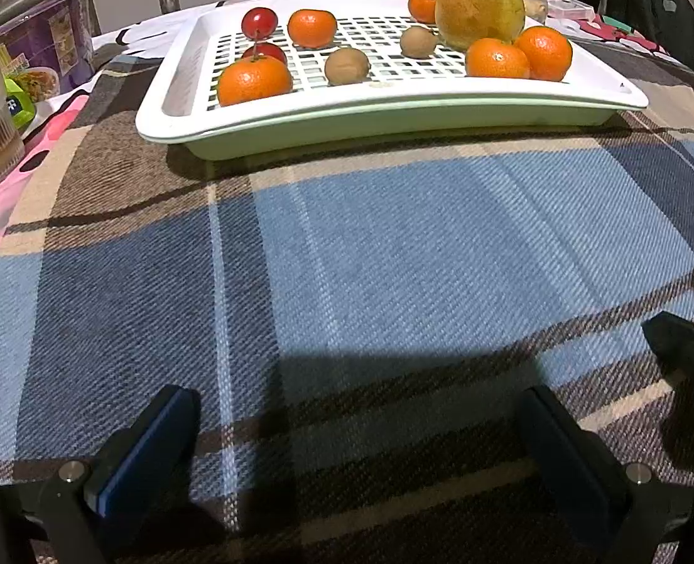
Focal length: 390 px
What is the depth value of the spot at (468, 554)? Approximately 3.3 inches.
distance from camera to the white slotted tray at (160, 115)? Approximately 6.0 inches.
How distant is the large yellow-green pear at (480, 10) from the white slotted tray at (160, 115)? Approximately 8.8 inches.
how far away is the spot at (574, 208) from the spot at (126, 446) Approximately 7.8 inches.
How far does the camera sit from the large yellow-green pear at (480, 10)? Approximately 8.4 inches.
